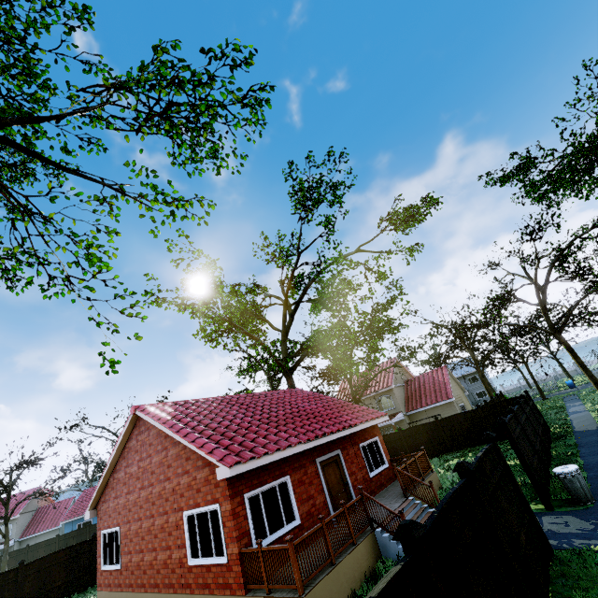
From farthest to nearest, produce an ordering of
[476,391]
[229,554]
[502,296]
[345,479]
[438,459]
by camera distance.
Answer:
1. [476,391]
2. [502,296]
3. [438,459]
4. [345,479]
5. [229,554]

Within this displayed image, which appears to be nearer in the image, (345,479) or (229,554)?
(229,554)

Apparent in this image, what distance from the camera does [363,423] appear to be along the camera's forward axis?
46.5ft

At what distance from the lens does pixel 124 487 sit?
41.0 ft

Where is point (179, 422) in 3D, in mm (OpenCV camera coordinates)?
(-4439, 4613, 11141)

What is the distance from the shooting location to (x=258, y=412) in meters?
13.3

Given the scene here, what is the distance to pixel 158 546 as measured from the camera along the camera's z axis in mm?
10328

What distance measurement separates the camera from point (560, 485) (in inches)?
406

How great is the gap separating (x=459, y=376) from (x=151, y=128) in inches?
2618

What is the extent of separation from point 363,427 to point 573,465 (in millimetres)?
7301

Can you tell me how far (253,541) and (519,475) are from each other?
11043mm

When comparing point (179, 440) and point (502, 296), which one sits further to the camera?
point (502, 296)

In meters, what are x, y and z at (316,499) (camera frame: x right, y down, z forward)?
(0.62, 7.19, 10.73)

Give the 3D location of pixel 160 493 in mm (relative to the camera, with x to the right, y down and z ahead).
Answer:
(-4989, 7004, 10750)

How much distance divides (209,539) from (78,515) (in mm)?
48157

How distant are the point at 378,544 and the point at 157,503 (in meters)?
7.71

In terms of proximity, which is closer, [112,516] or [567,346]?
[112,516]

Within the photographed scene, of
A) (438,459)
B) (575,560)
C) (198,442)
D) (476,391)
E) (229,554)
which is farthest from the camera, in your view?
(476,391)

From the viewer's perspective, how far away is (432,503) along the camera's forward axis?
39.5ft

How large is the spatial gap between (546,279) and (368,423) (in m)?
17.6

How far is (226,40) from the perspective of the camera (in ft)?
30.1

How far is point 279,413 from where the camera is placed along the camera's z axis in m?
13.8

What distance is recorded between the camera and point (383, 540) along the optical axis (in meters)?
8.99
